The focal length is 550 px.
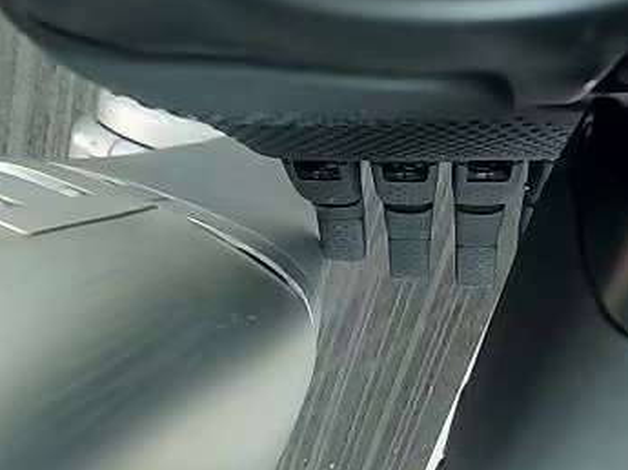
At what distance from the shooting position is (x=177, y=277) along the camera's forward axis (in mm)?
133

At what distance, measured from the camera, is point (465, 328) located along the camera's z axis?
70.8 centimetres

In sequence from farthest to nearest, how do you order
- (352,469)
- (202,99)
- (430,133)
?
(352,469)
(430,133)
(202,99)

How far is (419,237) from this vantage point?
0.183 metres

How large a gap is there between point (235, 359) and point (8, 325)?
4.1 cm

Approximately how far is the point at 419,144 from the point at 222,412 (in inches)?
2.68

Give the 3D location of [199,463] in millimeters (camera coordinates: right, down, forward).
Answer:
(-21, 45, 115)

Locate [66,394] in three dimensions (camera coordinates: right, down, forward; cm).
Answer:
(-3.9, 2.6, 10.2)

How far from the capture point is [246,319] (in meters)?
0.135

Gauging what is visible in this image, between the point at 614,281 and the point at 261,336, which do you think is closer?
the point at 614,281

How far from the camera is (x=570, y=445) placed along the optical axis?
5.4 cm

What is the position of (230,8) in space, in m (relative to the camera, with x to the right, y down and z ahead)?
(-0.007, -0.019, 0.051)

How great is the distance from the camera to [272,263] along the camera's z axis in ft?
0.506

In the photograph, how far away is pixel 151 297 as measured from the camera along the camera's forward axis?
4.92 inches

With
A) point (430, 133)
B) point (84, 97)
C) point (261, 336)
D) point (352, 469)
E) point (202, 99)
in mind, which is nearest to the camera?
point (202, 99)

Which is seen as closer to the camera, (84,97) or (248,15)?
(248,15)

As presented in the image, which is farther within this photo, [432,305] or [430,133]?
[432,305]

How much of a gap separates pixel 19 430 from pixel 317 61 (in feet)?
0.248

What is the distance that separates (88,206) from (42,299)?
4.2cm

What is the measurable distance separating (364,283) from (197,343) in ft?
1.803

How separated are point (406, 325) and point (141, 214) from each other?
0.578 metres

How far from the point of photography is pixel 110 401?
10.5 centimetres

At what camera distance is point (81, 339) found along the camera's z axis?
0.109 m
